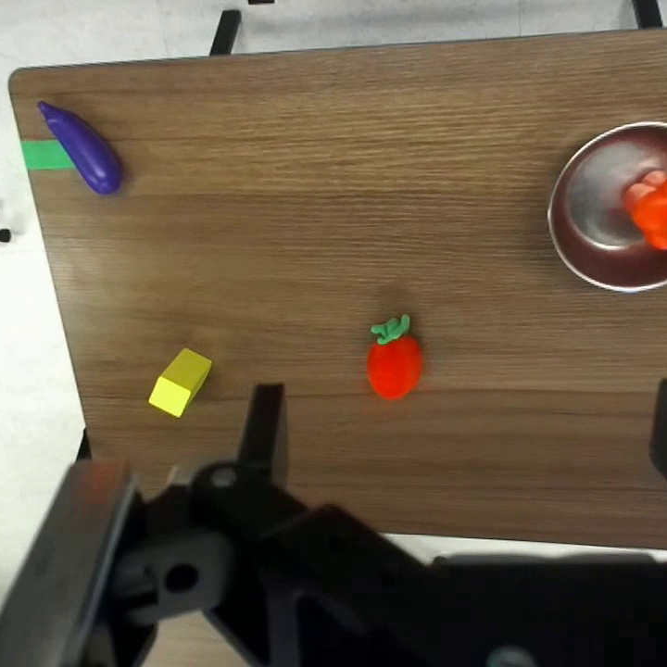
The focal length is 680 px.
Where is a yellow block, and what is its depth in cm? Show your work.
Location: (180, 383)
Endpoints: (161, 410), (199, 353)
Size in the image = sqrt((199 - 161)^2 + (410 - 353)^2) = 69 px
True size ≈ 6.2 cm
Distance from the camera = focal length * true size / size in the image = 680 * 6.2 / 69 = 61.1 cm
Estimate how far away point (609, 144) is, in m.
0.494
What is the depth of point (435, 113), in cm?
51.2
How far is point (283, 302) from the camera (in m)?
0.598
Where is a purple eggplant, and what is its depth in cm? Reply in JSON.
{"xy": [83, 151], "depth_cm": 54.1}
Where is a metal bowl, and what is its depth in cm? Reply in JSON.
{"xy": [593, 199], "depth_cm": 51.1}
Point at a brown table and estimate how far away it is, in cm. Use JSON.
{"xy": [315, 241], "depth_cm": 57.0}
